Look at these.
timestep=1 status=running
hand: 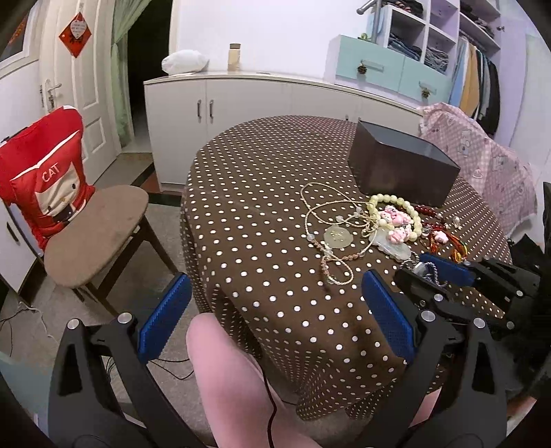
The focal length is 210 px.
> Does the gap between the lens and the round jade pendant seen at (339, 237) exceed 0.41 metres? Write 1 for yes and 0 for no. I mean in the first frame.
0
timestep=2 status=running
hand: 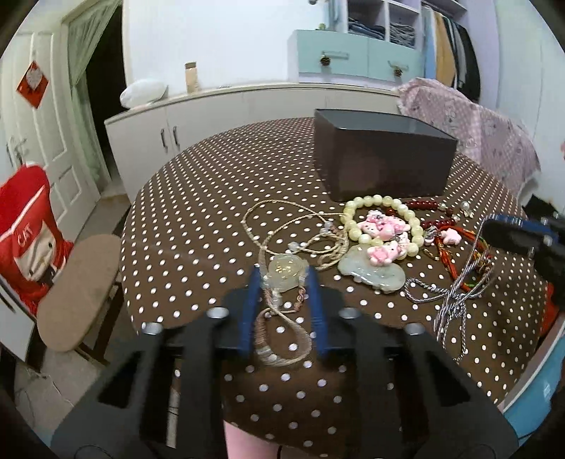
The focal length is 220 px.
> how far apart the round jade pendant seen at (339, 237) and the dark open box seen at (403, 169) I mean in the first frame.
0.123 metres
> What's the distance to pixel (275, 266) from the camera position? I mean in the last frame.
0.133 metres
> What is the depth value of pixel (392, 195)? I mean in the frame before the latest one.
0.223 metres
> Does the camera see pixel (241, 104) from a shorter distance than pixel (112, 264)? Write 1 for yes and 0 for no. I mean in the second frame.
0
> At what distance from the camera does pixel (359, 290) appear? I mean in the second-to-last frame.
0.139 metres
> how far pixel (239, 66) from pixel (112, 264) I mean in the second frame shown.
1.268 metres
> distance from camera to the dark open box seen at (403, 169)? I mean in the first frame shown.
0.211 metres
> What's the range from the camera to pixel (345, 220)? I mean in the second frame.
0.159 metres
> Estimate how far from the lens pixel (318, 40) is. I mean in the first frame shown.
1.021 metres
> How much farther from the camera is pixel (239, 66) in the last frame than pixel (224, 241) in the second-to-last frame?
0.937 metres
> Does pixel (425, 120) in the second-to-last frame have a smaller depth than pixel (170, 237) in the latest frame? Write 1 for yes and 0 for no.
0
